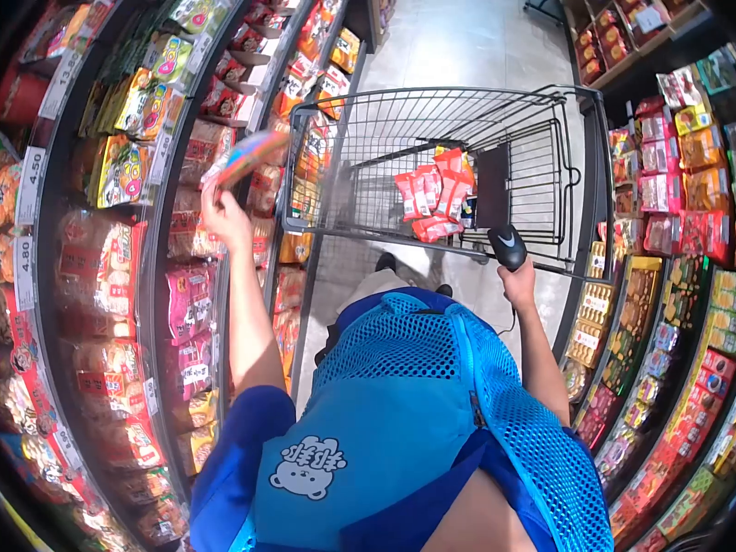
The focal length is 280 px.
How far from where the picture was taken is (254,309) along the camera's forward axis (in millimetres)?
413

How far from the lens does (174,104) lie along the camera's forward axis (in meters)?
0.330

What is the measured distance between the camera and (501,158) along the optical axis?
28.24 inches

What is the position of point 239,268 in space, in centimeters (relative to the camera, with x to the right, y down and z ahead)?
(-20.5, -1.2, 41.9)

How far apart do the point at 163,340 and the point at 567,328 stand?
1680 mm

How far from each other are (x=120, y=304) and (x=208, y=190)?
0.252 metres

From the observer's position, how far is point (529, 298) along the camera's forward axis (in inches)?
19.26

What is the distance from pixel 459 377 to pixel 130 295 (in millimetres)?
512

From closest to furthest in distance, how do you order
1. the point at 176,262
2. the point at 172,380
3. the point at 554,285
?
the point at 172,380, the point at 176,262, the point at 554,285

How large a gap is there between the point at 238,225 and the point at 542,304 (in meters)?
1.532

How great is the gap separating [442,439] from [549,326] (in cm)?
149.3

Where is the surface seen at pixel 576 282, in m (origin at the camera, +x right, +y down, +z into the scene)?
(1.121, 0.041, 1.211)

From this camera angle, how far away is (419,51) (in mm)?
1150

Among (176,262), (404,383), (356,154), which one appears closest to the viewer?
(404,383)

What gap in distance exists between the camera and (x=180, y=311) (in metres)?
0.481

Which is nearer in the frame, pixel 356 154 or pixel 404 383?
pixel 404 383

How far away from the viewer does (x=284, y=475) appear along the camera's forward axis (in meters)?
0.161

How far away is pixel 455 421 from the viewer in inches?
7.93

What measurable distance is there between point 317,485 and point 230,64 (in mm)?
851

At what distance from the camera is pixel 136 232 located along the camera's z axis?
0.353 metres

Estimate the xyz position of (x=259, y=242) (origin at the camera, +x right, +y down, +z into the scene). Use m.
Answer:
(-0.338, -0.103, 0.826)

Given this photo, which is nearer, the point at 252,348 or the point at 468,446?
the point at 468,446
